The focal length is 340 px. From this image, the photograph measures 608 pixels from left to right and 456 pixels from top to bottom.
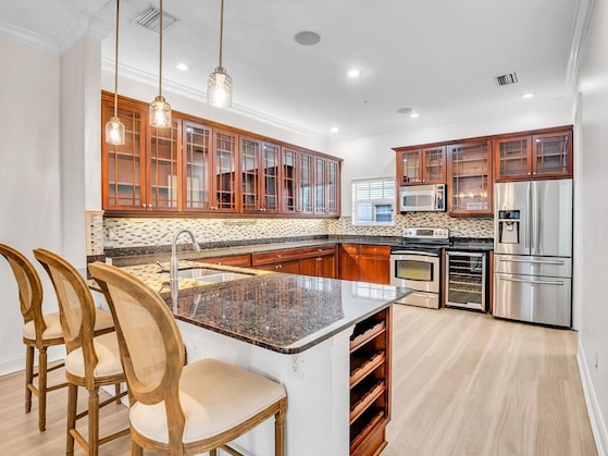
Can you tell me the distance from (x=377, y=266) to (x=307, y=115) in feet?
8.68

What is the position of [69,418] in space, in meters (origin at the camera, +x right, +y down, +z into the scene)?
(-1.16, 0.94, 1.72)

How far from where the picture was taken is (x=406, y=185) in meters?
5.45

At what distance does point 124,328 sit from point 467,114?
5.36m

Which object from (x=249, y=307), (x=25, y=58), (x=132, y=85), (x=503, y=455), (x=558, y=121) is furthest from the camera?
(x=558, y=121)

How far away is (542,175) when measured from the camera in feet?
13.6

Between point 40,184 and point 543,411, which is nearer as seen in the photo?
point 543,411

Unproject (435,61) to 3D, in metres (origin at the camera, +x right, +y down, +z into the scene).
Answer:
(1.34, -1.69, 3.36)

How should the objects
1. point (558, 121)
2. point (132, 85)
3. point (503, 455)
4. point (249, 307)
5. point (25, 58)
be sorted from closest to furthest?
point (249, 307) → point (503, 455) → point (25, 58) → point (132, 85) → point (558, 121)

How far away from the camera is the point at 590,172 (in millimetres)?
2440

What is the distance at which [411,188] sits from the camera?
5.35 metres

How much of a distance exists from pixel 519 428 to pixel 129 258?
11.9 feet

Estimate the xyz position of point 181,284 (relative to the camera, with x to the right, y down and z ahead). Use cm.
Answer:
(-70, 32, 195)

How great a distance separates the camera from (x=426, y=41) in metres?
2.99

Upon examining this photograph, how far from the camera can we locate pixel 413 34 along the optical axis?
288 centimetres

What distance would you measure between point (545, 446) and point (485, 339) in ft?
5.90

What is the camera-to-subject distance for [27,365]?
2294 mm

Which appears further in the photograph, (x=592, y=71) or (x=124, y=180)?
(x=124, y=180)

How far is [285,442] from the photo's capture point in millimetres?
1349

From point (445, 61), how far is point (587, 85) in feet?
4.16

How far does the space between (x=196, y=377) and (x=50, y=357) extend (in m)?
2.71

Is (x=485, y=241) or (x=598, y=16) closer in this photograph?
(x=598, y=16)

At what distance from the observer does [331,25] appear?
2786mm
